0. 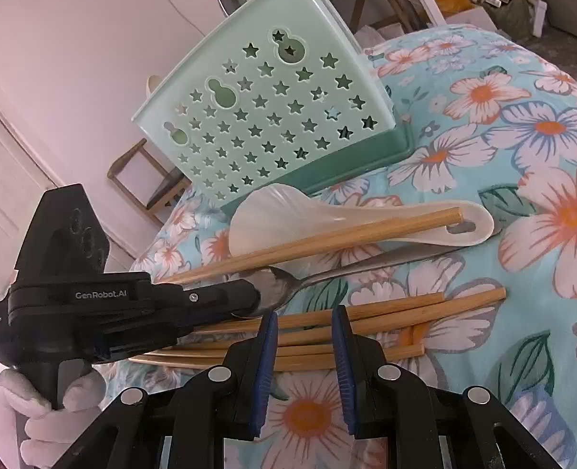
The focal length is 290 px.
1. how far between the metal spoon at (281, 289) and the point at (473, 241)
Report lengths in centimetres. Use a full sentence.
As the crow flies, the metal spoon at (281, 289) to the point at (473, 241) is 10.4 cm.
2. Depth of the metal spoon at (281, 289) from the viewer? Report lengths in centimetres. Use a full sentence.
From the lens, the metal spoon at (281, 289) is about 16.4 cm away.
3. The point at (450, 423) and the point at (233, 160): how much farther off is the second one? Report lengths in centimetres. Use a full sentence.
Taking the point at (450, 423) as the reference, the point at (233, 160) is farther away by 17.1 cm.
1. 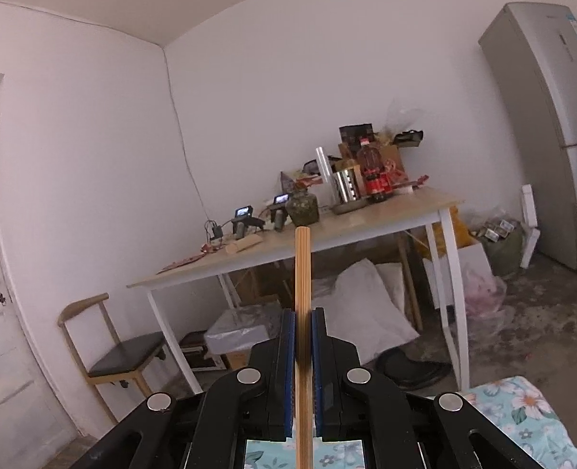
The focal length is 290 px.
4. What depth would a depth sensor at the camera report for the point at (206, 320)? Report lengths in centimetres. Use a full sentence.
The camera's distance to the point at (206, 320) comes out to 210.7 cm.
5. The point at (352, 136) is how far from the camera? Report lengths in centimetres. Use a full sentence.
The point at (352, 136) lies at roughly 156.5 cm from the camera.
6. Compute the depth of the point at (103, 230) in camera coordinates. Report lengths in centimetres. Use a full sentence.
The point at (103, 230) is at a depth of 149.7 cm.
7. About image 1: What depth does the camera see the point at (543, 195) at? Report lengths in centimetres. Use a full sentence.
The range from the camera to the point at (543, 195) is 131.3 cm.
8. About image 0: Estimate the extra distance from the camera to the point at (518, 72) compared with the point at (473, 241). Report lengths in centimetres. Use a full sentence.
The distance from the camera to the point at (518, 72) exceeds that to the point at (473, 241) by 4.0 cm.
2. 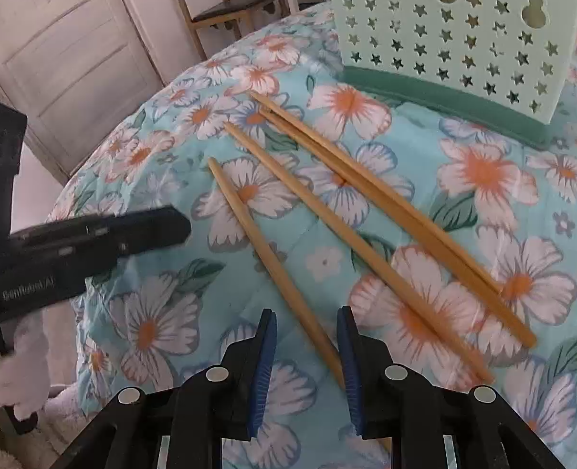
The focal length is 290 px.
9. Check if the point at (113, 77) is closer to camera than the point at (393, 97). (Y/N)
N
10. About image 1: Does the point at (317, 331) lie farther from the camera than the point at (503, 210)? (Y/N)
N
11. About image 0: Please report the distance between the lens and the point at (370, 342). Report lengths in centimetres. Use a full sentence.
The photo places the point at (370, 342) at a depth of 8.9 cm.
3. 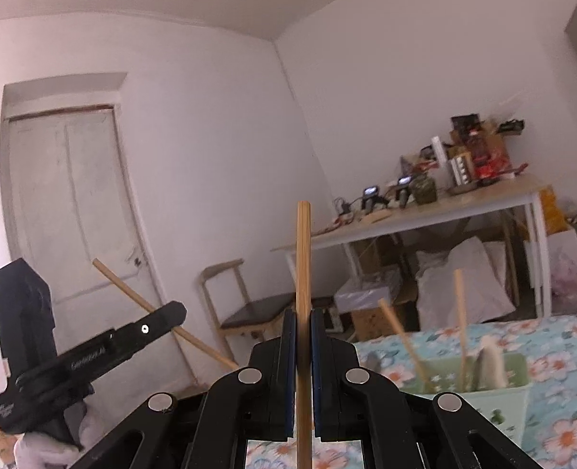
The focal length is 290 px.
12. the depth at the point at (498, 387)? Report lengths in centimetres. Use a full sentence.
The range from the camera to the point at (498, 387) is 18.5 cm.
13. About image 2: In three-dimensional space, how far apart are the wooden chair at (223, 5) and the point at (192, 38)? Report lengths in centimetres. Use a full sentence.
The distance separating the wooden chair at (223, 5) and the point at (192, 38) is roughly 24.4 cm.
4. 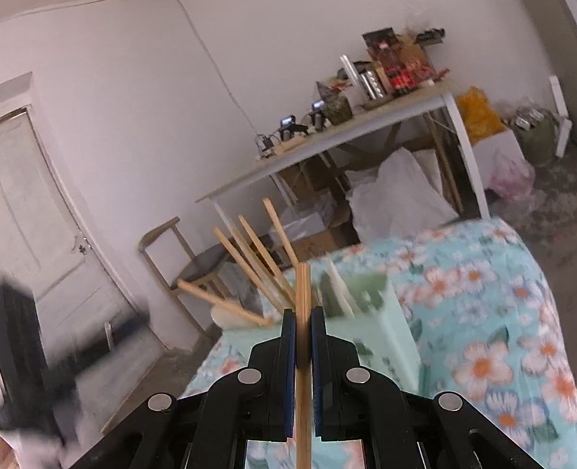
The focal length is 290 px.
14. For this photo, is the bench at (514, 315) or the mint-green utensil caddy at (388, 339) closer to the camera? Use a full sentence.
Of the bench at (514, 315) and the mint-green utensil caddy at (388, 339), the lower depth value goes to the mint-green utensil caddy.
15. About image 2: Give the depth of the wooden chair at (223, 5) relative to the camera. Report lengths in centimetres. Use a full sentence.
The wooden chair at (223, 5) lies at roughly 112.5 cm from the camera.
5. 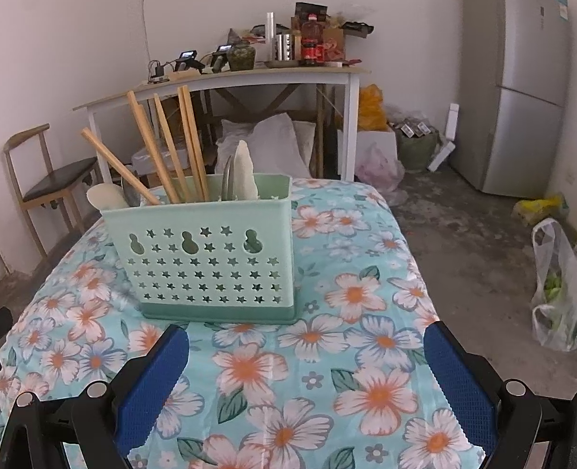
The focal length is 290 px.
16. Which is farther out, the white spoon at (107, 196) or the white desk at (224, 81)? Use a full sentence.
Measured from the camera, the farther of the white spoon at (107, 196) and the white desk at (224, 81) is the white desk.
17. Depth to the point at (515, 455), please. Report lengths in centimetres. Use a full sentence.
The point at (515, 455) sits 3.4 cm from the camera.
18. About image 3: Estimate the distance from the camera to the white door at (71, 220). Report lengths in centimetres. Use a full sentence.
The white door at (71, 220) sits 135.2 cm from the camera.
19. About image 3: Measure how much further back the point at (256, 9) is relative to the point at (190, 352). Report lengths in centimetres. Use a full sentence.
The difference in camera distance, the point at (256, 9) minus the point at (190, 352), is 44.0 cm.
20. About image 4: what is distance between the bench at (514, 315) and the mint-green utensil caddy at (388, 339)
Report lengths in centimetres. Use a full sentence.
The direct distance between the bench at (514, 315) and the mint-green utensil caddy at (388, 339) works out to 17.4 cm.
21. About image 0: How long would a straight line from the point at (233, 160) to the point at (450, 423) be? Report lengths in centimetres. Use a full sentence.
In the real scene, the point at (233, 160) and the point at (450, 423) are separated by 22.0 cm, point to point.
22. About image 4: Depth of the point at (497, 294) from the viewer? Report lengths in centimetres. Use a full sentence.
The point at (497, 294) lies at roughly 28.2 cm from the camera.
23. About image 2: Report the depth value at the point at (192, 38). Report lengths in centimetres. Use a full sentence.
Measured from the camera, the point at (192, 38) is 115.8 cm away.
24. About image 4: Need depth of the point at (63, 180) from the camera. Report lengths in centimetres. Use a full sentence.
The z-distance from the camera to the point at (63, 180) is 133.9 cm.
